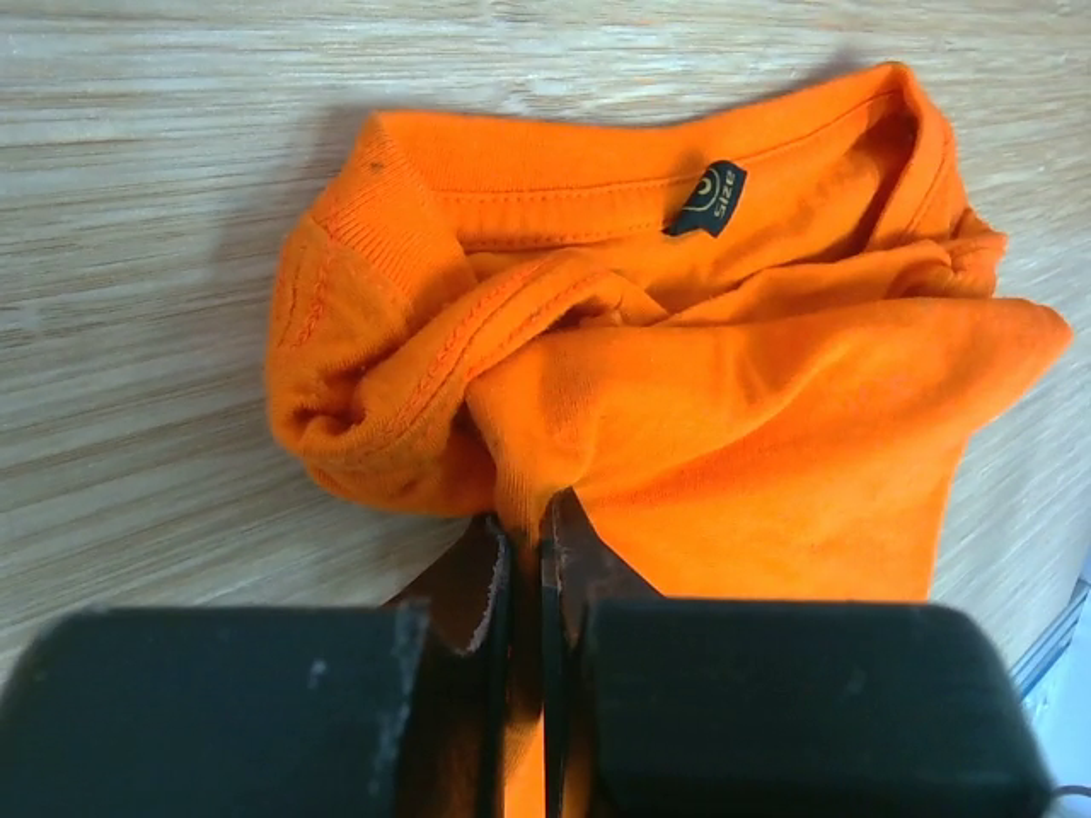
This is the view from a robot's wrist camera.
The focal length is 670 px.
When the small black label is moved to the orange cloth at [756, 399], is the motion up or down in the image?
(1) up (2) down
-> (2)
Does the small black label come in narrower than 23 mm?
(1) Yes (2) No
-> (1)
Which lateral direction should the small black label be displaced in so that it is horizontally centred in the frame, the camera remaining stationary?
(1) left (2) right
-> (1)
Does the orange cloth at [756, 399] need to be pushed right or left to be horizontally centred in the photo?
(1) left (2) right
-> (1)
